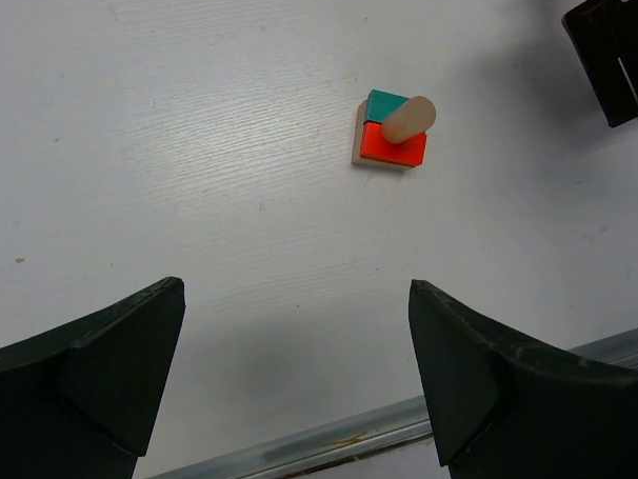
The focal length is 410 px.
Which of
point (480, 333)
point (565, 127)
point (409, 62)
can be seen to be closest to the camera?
point (480, 333)

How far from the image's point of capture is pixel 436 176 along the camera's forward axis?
0.377 meters

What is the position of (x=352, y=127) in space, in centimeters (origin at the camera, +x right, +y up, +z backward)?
(2.9, 9.8, -36.3)

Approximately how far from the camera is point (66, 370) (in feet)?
0.256

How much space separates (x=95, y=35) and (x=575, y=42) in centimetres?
38.1

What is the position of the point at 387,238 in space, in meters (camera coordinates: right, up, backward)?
(0.061, 0.001, -0.372)

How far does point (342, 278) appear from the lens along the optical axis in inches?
14.47

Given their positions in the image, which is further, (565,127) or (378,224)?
(565,127)

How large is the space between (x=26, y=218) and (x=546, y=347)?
1.223ft

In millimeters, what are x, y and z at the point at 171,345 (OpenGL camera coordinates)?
(-49, -36, -136)

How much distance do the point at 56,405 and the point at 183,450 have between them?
0.324m

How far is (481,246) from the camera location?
0.386m

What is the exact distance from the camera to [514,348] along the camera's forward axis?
0.277 feet

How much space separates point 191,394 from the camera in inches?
13.84

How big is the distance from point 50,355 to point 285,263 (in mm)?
284

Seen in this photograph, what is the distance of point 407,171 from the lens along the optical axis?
37.2 centimetres

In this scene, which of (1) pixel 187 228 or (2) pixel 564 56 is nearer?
(1) pixel 187 228

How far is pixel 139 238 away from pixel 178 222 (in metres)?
0.034

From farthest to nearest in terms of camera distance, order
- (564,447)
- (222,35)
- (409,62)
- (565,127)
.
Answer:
(565,127)
(409,62)
(222,35)
(564,447)

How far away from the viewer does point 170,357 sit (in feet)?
0.446

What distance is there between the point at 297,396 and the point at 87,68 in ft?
1.072

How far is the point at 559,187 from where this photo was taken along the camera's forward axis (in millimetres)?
396

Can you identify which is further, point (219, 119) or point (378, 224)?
point (378, 224)
